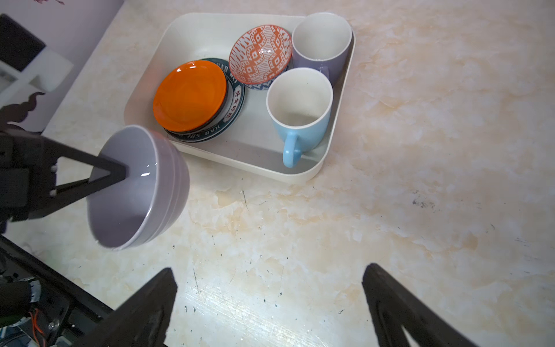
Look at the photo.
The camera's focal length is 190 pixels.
**Question:** Between saying the glossy round orange plate located at 189,98 is on the photo's right and saying it is on the photo's left, which is accurate, the first or the second?
**Answer:** The second

**Question:** If a waterline drawn on the image rose steadily from its bottom edge, which of the light-blue mug located at 299,98 or the lavender mug located at 322,35 would it reach first?
**Answer:** The light-blue mug

